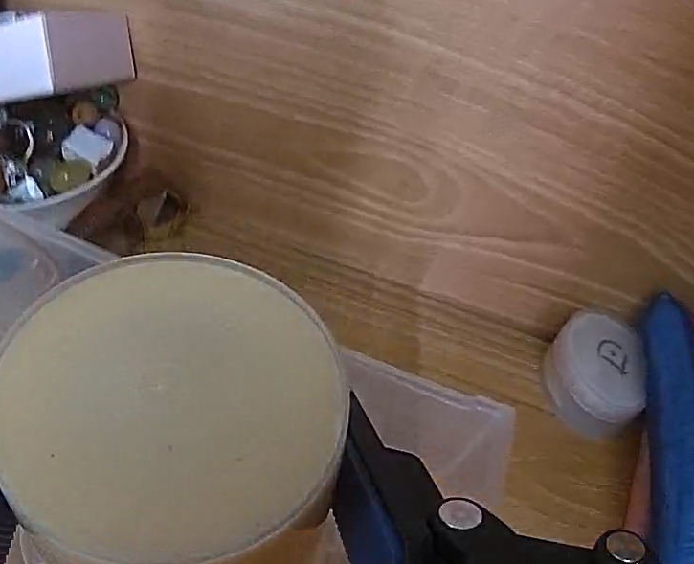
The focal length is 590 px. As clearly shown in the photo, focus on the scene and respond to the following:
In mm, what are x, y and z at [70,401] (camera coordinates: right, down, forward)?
(-37, 17, 74)

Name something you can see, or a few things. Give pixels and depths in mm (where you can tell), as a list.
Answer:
- clear bin [461, 433]
- small white jar [595, 373]: 285 mm
- beige tub [163, 413]: 76 mm

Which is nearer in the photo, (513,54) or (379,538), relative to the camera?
(379,538)

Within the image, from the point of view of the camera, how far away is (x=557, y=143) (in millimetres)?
264

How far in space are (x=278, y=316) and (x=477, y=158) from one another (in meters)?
0.210

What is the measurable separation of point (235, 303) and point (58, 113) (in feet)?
0.684

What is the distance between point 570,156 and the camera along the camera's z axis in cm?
26.7

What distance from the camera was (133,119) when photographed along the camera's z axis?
29.0 cm

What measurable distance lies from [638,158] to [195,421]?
0.257m

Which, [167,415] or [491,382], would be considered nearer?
[167,415]

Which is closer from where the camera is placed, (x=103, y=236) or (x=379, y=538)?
(x=379, y=538)

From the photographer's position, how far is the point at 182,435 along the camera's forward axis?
0.246 feet

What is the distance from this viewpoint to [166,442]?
73 millimetres

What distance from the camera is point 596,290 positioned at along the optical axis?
31.0 centimetres

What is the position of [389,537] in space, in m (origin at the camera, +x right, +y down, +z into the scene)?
(0.008, 0.035, 0.077)

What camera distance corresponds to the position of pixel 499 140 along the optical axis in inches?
10.62

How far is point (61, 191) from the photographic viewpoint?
9.15 inches
